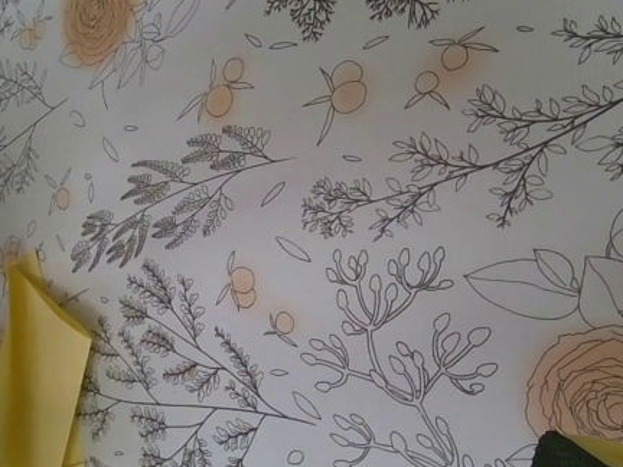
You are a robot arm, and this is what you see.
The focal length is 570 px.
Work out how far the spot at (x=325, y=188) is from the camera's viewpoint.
Approximately 0.168 metres.

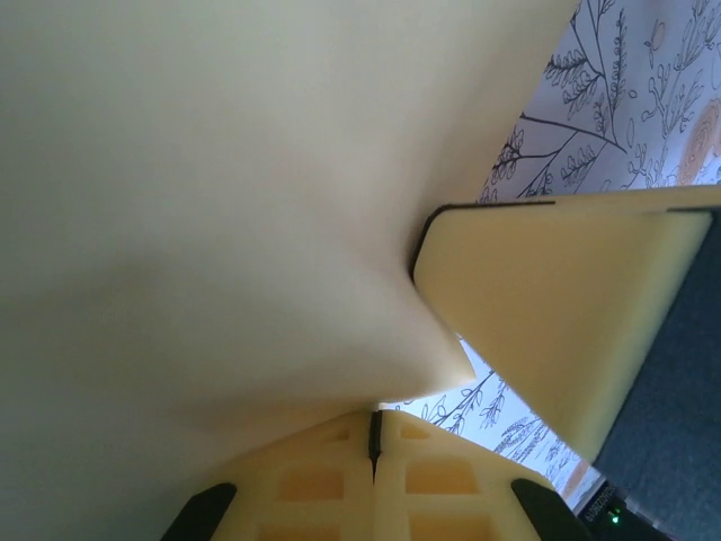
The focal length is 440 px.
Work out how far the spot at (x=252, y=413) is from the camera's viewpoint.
Approximately 0.072 metres.

